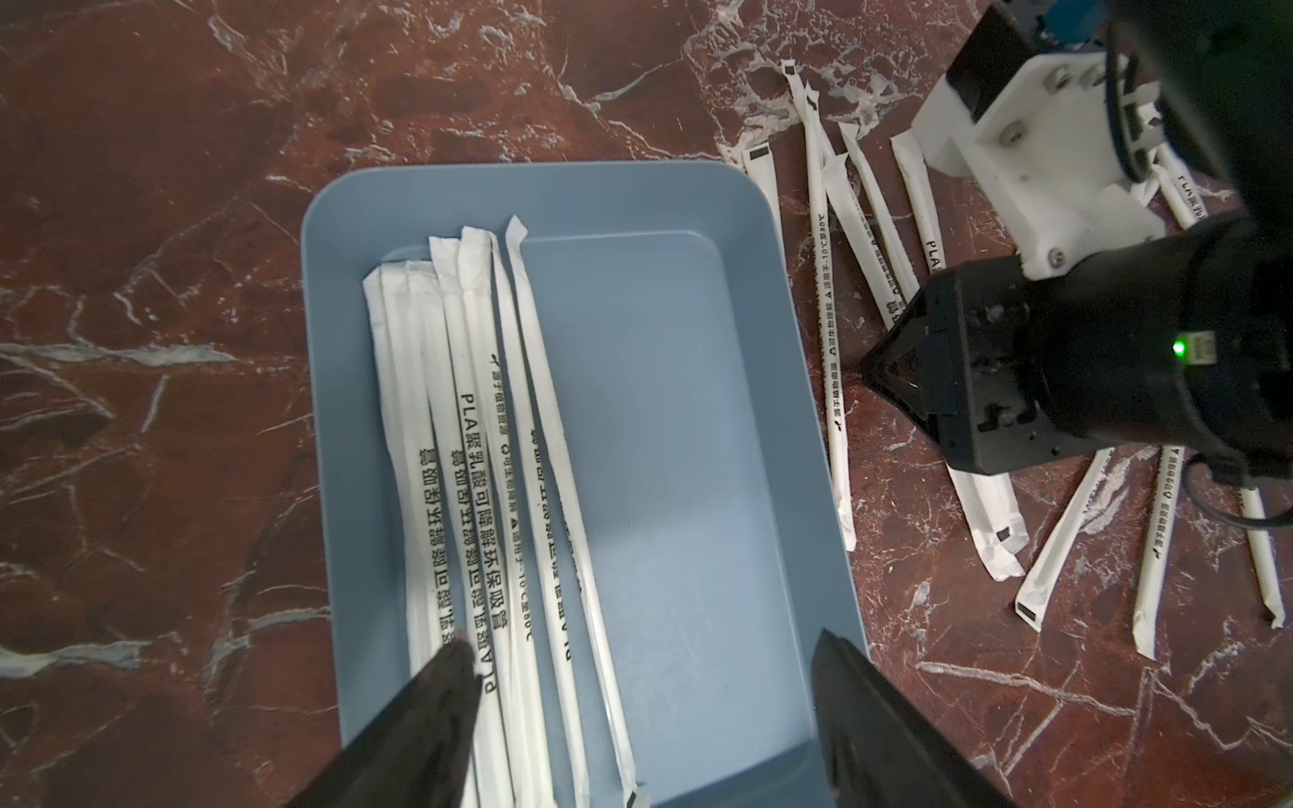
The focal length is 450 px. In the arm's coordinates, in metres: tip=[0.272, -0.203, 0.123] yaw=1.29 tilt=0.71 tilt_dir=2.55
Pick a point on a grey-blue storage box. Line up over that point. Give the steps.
Grey-blue storage box: pixel (653, 256)
Spot straight below the gripper: (584, 580)
Offset right in the picture ≈ 0.032 m
Offset up in the picture ≈ 0.142 m
Picture right, in the arm's axes = (cos(yaw), sin(yaw)) = (cos(1.29), sin(1.29)) = (0.277, 0.961)
Picture up, in the arm's axes = (-sin(yaw), cos(yaw)) = (-0.961, 0.277)
Move = offset right × picture right + offset up × picture up = 0.032 × (0.277, 0.961) + 0.142 × (-0.961, 0.277) = (-0.128, 0.070) m
Goal = tip + move = (0.272, -0.203) + (-0.128, 0.070) = (0.144, -0.133) m
Distance to move = √((-0.128)² + 0.070²) = 0.146 m
Lined up before the move (within 0.02 m)? 0.146 ≥ 0.02, so no
